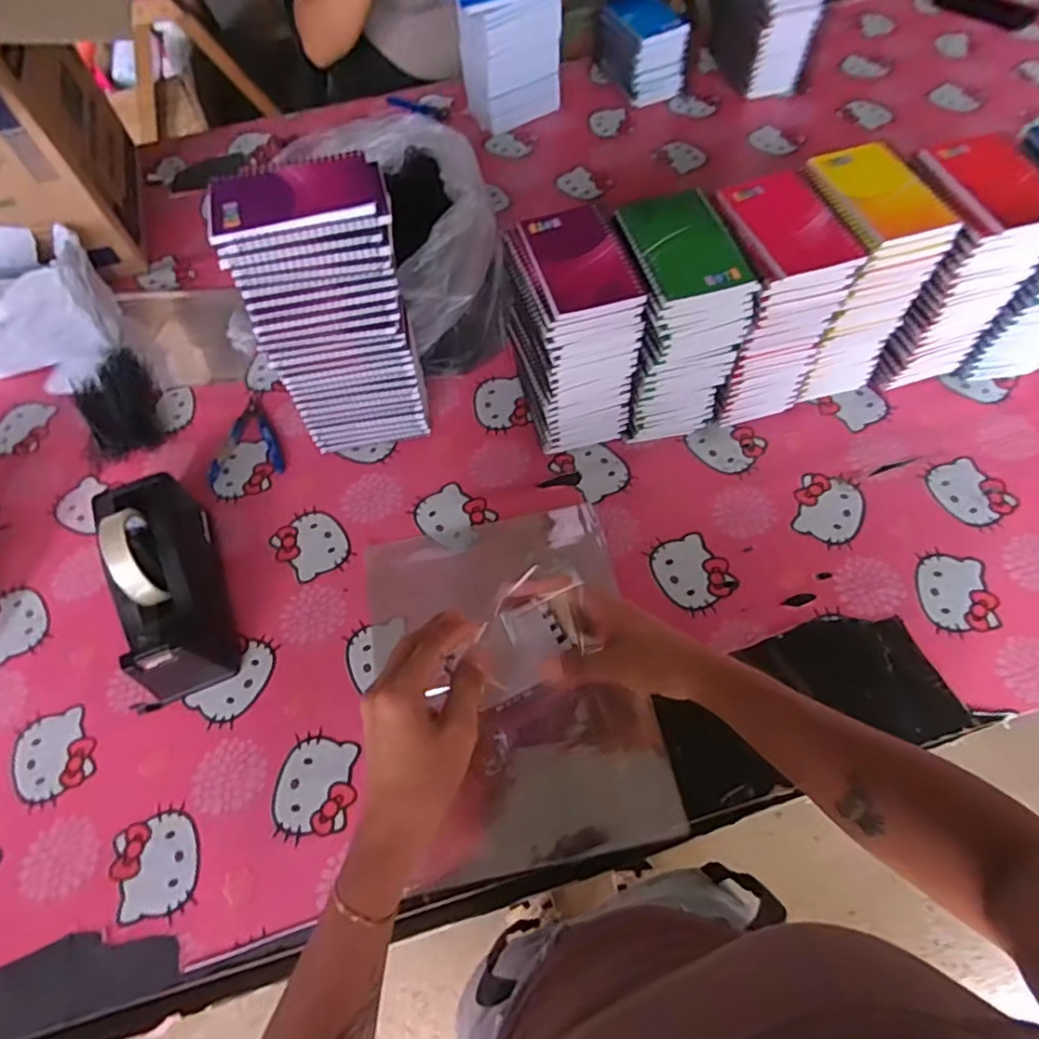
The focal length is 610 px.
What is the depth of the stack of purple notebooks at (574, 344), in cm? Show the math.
Edges: (555, 213), (610, 441)
True span ≈ 24.4 cm
Span in the image = √((610 - 555)² + (441 - 213)²) = 235 px
Depth = focal length × true span / span in the image = 610 × 24.4 / 235 = 63.3 cm
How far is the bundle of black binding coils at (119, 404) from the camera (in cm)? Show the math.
Edges: (108, 354), (151, 449)
True span ≈ 12.9 cm
Span in the image = √((151 - 108)² + (449 - 354)²) = 104 px
Depth = focal length × true span / span in the image = 610 × 12.9 / 104 = 75.7 cm
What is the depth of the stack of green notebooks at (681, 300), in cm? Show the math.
Edges: (685, 191), (697, 430)
True span ≈ 24.6 cm
Span in the image = √((697 - 685)² + (430 - 191)²) = 239 px
Depth = focal length × true span / span in the image = 610 × 24.6 / 239 = 62.8 cm
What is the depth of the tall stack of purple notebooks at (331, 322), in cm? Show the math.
Edges: (287, 165), (344, 452)
True span ≈ 29.9 cm
Span in the image = √((344 - 287)² + (452 - 165)²) = 293 px
Depth = focal length × true span / span in the image = 610 × 29.9 / 293 = 62.2 cm
